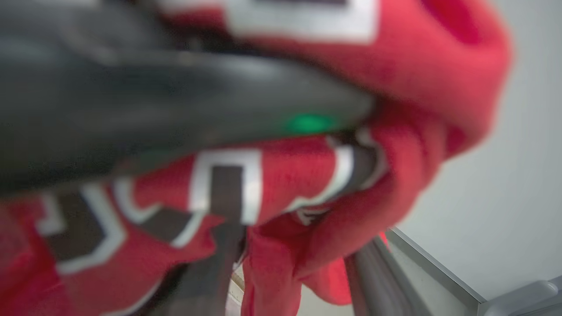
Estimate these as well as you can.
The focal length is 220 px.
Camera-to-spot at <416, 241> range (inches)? 25.2
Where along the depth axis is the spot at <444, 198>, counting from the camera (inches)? 21.5
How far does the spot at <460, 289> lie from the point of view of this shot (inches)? 24.8
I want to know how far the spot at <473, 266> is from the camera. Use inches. 21.7
